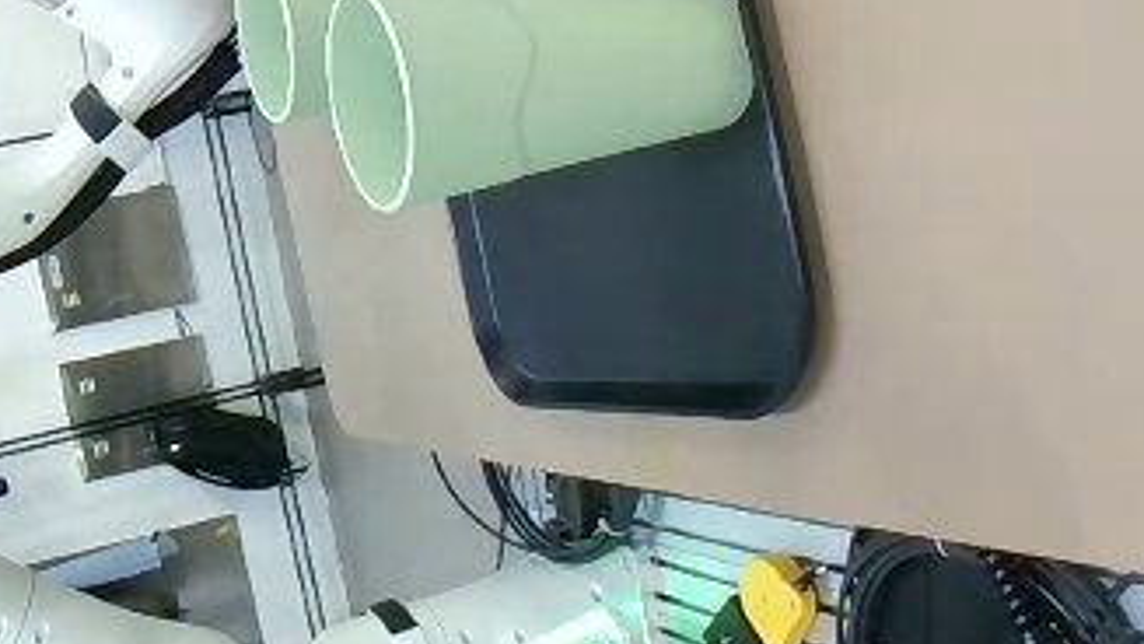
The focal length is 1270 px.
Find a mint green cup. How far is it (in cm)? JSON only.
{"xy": [467, 89], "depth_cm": 43.8}
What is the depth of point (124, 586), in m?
4.131
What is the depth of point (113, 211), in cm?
426.8
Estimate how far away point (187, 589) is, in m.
4.385
